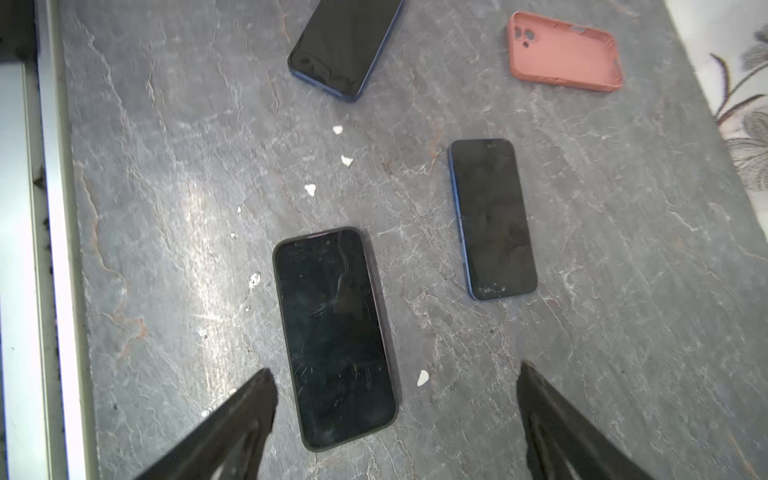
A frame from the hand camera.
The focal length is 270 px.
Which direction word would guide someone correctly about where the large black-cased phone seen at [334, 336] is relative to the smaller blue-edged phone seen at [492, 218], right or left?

left

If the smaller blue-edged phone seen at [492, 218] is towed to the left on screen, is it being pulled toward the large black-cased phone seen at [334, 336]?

yes

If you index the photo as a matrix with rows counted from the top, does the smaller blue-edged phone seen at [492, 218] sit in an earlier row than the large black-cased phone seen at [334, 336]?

yes

